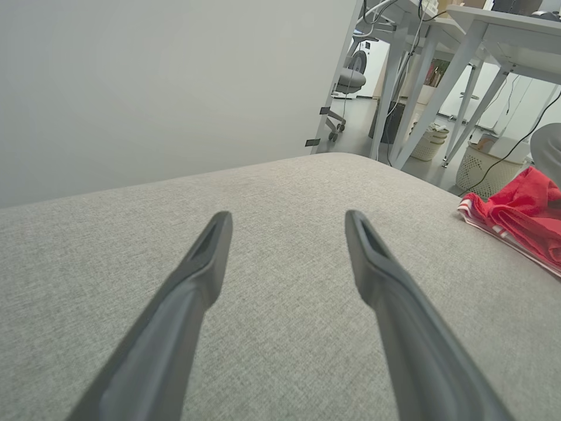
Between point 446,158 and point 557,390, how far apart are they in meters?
2.08

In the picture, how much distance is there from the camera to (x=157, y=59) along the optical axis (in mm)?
424

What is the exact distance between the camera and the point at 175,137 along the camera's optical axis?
20.34 inches

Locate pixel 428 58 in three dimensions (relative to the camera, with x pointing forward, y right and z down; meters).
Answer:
(1.146, 0.608, -0.629)

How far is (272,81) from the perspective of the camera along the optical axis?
603 millimetres

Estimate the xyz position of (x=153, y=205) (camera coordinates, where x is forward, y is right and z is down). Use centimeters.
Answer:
(24.4, -11.0, -0.5)

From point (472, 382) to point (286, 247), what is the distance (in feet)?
0.58

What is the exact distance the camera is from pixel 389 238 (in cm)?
27.8

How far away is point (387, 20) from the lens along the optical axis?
3.357 feet

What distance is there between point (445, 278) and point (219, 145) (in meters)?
0.48

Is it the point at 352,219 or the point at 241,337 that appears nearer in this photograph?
the point at 352,219

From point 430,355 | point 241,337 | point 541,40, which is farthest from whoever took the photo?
point 541,40

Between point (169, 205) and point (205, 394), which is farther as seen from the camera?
point (169, 205)

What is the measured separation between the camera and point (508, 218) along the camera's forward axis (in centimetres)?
33.6

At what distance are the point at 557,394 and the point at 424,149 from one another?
1.97 m

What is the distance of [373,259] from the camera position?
83mm

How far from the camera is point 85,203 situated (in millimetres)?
233

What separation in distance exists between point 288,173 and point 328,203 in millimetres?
89

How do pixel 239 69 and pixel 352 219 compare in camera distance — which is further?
pixel 239 69

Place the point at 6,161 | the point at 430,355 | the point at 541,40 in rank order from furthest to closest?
the point at 541,40 → the point at 6,161 → the point at 430,355

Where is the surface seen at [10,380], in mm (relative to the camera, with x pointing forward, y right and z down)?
(109, -109, 69)

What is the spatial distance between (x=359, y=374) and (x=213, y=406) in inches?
2.93

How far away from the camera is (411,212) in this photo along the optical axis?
0.35 meters
